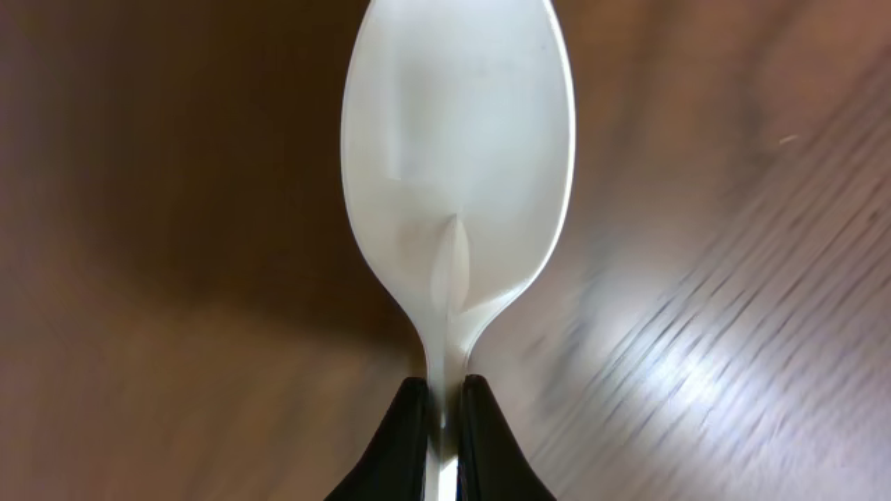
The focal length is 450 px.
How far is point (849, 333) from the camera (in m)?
0.10
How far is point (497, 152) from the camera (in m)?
0.08
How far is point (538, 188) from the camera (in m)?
0.08
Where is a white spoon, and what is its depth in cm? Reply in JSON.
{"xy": [460, 130], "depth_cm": 7.9}
